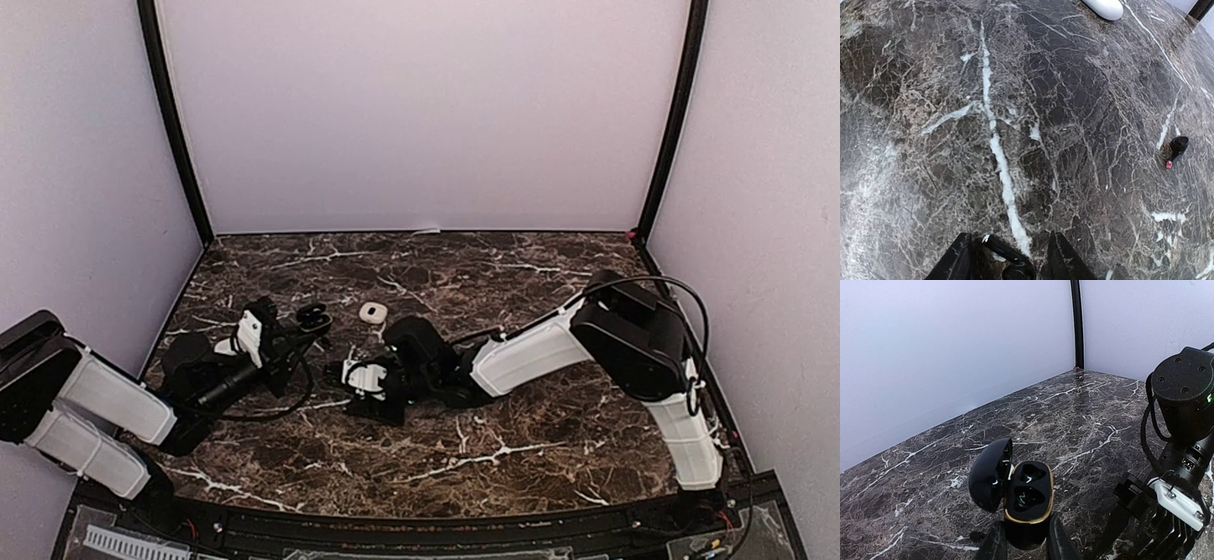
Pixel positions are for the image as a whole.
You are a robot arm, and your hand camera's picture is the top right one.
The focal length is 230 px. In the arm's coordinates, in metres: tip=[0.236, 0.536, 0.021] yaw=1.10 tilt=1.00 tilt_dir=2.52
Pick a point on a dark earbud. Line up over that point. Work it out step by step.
Dark earbud: pixel (1013, 270)
Spot straight below the gripper: (1007, 243)
Gap right in the picture ≈ 0.004 m
Gap up in the picture ≈ -0.014 m
Picture right, in the arm's axes = (cos(yaw), sin(yaw)) = (cos(1.10), sin(1.10)) = (0.454, 0.891)
Picture up, in the arm's axes = (-sin(yaw), cos(yaw)) = (-0.891, 0.454)
Move = gap right × picture right + gap up × picture up = 0.004 × (0.454, 0.891) + (-0.014) × (-0.891, 0.454) = (0.014, -0.003) m
Target = tip + move = (0.236, 0.536) + (0.014, -0.003) = (0.250, 0.533) m
Distance to move = √(0.014² + (-0.003)²) = 0.014 m
Lined up before moving (within 0.02 m)? 0.014 < 0.02, so yes
